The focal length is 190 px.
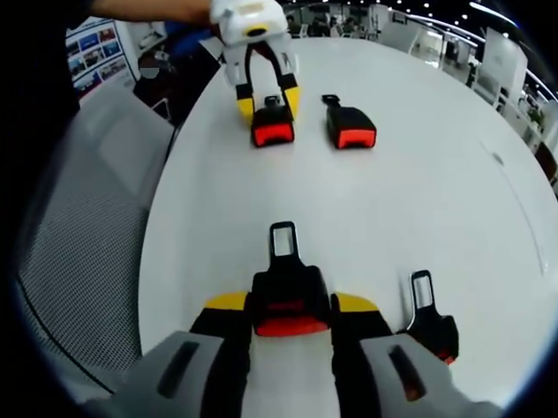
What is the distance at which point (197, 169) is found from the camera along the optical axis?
0.749 ft

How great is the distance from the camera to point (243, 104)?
222mm

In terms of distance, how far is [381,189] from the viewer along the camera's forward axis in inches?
6.54

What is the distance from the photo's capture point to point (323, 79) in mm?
342

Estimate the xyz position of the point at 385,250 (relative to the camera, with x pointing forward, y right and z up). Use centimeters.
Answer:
(13.4, 8.8, -3.4)

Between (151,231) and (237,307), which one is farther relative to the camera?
(151,231)

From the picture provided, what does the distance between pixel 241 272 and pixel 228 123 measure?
24.2 centimetres

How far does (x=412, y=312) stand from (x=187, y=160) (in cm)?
31.3

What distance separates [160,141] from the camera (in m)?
0.278

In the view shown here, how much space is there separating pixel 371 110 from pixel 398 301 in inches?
10.93

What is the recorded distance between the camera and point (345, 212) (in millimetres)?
160

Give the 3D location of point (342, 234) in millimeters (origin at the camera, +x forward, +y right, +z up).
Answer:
(149, 53, -21)

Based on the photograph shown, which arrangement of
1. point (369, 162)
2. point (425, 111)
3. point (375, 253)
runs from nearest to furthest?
point (375, 253) < point (369, 162) < point (425, 111)

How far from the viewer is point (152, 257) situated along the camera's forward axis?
0.550 ft

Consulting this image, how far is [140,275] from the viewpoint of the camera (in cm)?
15.8

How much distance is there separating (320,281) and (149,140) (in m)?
0.341

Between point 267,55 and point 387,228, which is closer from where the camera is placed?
point 387,228

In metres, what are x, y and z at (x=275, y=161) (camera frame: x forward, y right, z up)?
(0.209, -0.005, 0.054)

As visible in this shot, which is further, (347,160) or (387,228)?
(347,160)

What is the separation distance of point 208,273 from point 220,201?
77mm

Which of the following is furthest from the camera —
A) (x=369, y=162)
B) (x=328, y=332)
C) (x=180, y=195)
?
(x=180, y=195)

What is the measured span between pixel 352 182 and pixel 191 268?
178 mm

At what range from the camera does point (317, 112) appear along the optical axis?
0.843 feet
